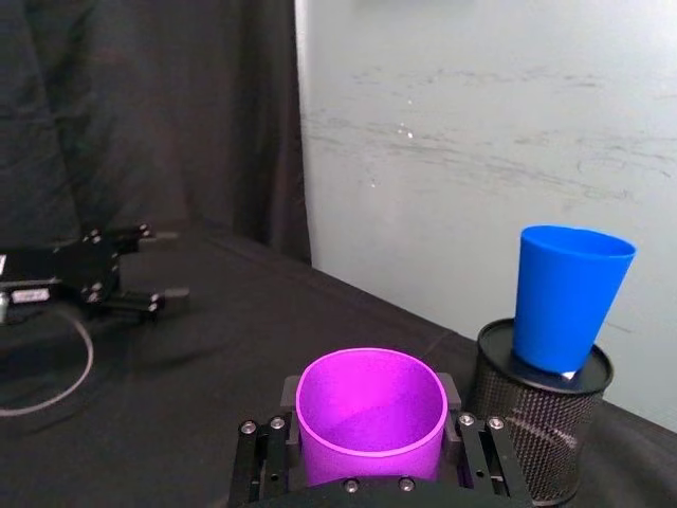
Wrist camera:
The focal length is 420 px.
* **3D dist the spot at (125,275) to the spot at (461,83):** 60.9 cm
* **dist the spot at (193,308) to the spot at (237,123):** 47.4 cm
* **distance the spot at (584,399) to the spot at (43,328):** 51.4 cm
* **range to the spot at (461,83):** 69.2 cm
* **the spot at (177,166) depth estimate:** 80.1 cm
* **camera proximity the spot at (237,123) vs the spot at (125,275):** The spot at (125,275)
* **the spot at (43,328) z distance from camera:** 45.4 cm
